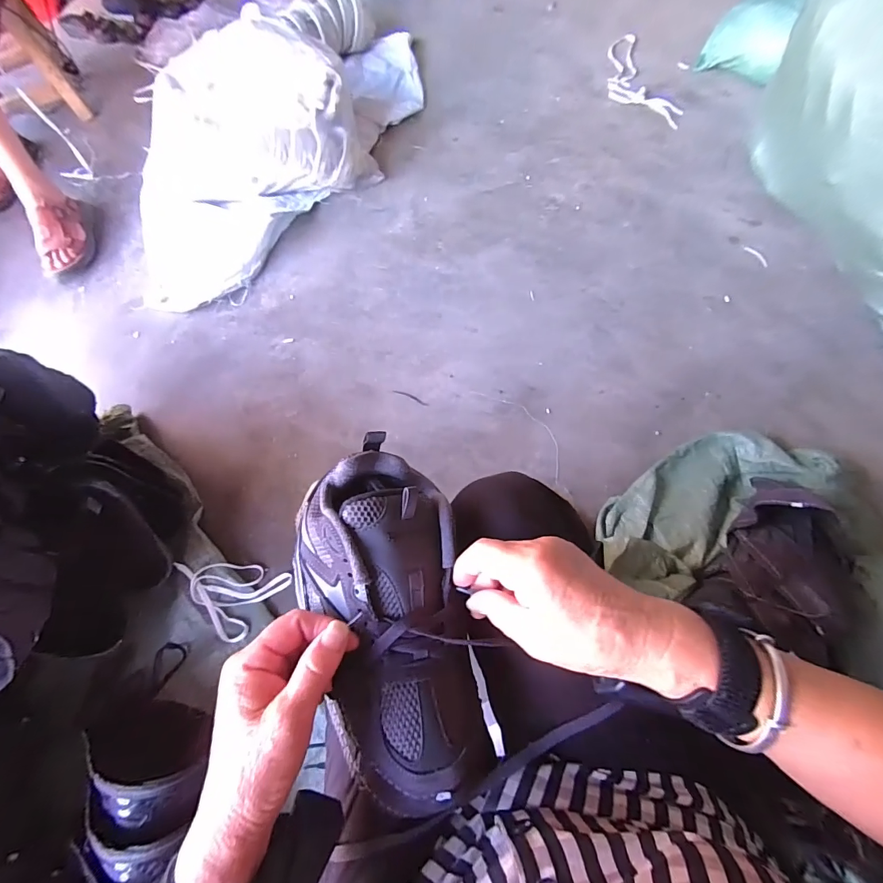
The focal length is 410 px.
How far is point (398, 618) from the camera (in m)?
0.264
